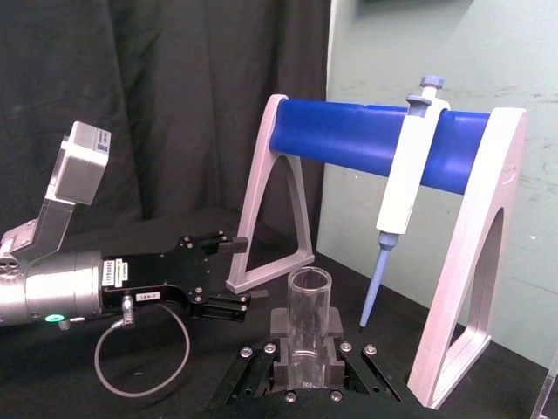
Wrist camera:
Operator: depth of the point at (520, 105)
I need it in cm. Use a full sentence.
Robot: The camera is separated from the point at (520, 105) by 60 centimetres.
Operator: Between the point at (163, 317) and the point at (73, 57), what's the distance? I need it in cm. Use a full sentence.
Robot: distance from the point at (163, 317) to the point at (73, 57) is roughly 47 centimetres
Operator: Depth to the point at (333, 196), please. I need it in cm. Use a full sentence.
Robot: The camera is separated from the point at (333, 196) by 101 centimetres.
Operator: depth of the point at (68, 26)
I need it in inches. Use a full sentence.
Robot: The point at (68, 26) has a depth from the camera of 22 inches.
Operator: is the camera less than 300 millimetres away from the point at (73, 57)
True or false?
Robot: false
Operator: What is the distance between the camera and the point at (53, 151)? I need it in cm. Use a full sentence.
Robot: From the lens, the point at (53, 151) is about 62 centimetres away.
